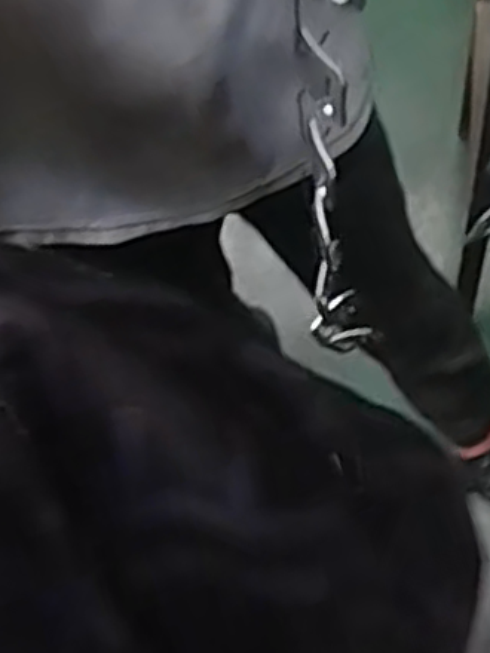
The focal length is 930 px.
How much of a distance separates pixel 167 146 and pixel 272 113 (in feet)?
0.255

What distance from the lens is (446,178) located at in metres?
1.522

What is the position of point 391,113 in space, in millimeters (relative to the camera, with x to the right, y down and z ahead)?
(255, -372, 1574)

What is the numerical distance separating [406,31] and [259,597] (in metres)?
1.556

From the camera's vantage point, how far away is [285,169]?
69.7 cm

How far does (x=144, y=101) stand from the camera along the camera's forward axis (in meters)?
0.565

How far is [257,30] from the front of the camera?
56.1cm

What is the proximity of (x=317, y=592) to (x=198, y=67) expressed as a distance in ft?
1.369

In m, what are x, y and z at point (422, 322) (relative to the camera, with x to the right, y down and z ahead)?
(0.183, -0.005, 0.951)

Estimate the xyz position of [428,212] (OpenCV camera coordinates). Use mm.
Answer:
(314, -194, 1557)

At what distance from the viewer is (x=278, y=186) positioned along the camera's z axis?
2.323 ft

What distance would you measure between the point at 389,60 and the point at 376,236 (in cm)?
87.9

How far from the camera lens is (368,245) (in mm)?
847

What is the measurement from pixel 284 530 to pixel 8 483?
5.7 centimetres

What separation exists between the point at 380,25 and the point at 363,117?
1.002m

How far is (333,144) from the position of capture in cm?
72.1

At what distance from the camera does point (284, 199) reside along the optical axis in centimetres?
72.1

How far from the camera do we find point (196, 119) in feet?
1.943
